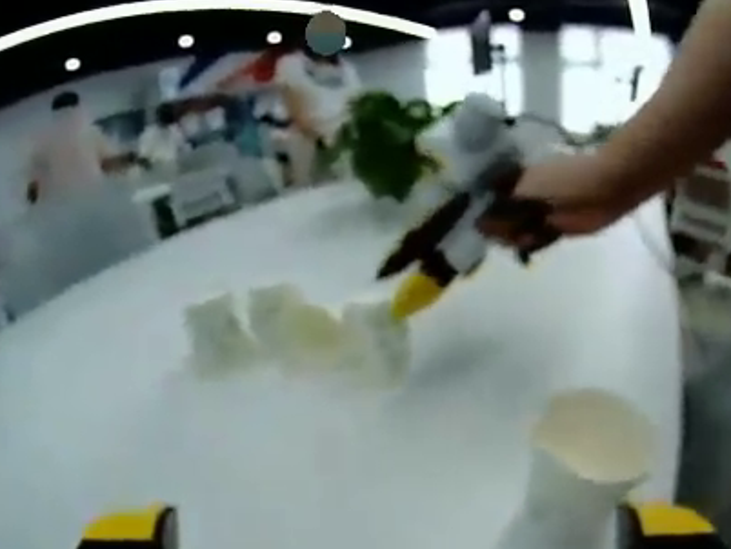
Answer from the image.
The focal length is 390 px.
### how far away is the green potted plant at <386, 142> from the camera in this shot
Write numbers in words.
Seventy-six centimetres

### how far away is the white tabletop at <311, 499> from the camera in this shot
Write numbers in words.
Twenty-four centimetres

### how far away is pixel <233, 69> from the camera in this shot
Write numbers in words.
Four hundred ninety-eight centimetres

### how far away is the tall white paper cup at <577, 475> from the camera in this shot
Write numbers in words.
Fourteen centimetres

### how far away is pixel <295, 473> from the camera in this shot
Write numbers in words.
Twenty-seven centimetres

